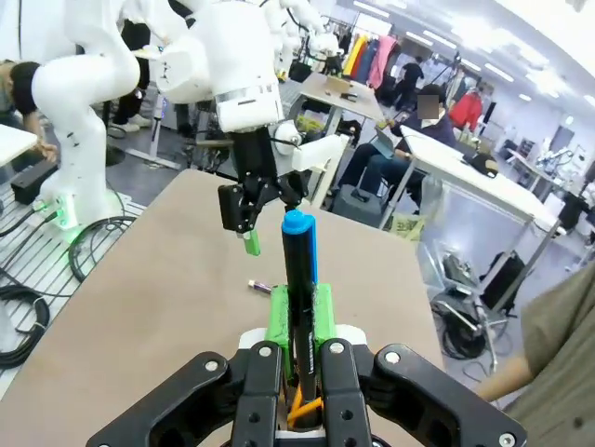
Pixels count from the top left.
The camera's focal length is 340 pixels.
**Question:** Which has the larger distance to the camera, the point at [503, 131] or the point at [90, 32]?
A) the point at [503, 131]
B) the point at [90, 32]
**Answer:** A)

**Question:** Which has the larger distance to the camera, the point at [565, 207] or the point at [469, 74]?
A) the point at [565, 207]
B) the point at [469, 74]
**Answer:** B)

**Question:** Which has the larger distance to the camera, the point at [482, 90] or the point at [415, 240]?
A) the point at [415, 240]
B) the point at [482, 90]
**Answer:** B)

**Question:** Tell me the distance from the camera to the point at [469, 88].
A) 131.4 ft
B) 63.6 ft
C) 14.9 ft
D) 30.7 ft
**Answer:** C)

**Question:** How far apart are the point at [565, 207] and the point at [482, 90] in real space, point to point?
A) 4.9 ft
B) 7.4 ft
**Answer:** B)

